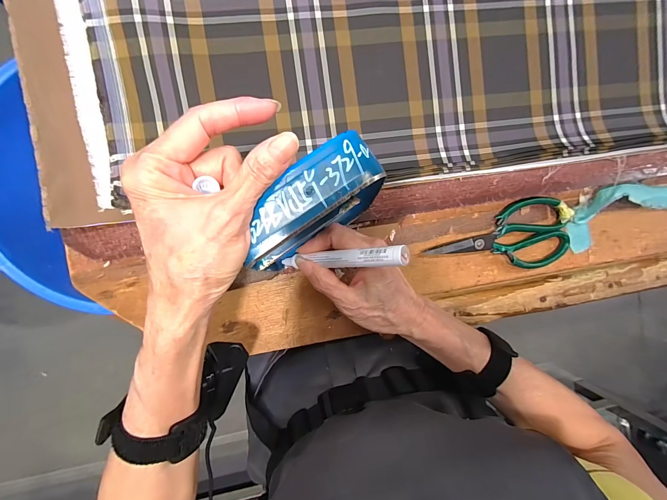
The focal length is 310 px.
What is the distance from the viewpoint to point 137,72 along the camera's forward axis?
0.283 meters

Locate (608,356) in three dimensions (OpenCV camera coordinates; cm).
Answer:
(118.0, 45.7, 133.9)

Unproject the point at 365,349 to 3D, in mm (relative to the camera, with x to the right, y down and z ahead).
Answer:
(38, 118, 374)

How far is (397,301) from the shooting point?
275 millimetres

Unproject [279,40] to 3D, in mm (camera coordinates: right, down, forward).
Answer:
(-51, -200, 298)

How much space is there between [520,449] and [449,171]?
244mm

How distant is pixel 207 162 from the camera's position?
179mm

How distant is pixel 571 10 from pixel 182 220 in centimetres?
43.9

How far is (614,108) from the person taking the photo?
0.376 m

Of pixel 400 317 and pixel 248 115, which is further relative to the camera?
pixel 400 317

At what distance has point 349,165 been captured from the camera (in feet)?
0.618

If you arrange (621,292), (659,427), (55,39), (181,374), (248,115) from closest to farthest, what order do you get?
(248,115) < (181,374) < (55,39) < (621,292) < (659,427)

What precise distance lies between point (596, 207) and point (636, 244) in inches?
3.45

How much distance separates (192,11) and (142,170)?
0.227 metres

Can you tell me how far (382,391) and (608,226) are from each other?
343 mm

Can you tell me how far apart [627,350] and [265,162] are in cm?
179.5

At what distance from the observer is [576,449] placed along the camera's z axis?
270mm

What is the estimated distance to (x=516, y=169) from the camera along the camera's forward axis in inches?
13.40

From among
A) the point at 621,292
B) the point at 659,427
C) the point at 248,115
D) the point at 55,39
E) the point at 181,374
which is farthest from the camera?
the point at 659,427

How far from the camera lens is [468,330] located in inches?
11.81

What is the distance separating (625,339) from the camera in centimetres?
132.5

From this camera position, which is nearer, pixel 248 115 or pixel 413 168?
pixel 248 115

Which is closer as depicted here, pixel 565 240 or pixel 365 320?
pixel 365 320
